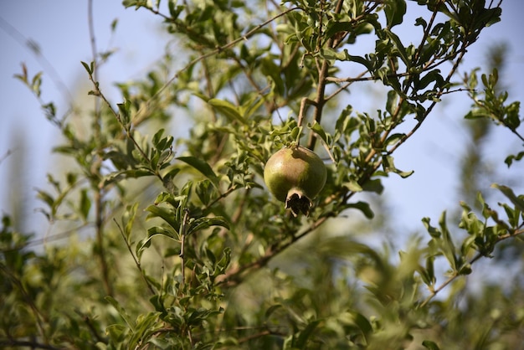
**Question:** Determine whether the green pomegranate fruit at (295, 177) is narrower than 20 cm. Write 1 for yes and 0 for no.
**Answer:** 1

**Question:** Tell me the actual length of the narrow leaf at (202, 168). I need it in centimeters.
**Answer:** 5.7 cm

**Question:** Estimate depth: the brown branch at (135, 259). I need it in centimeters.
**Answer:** 76.8 cm

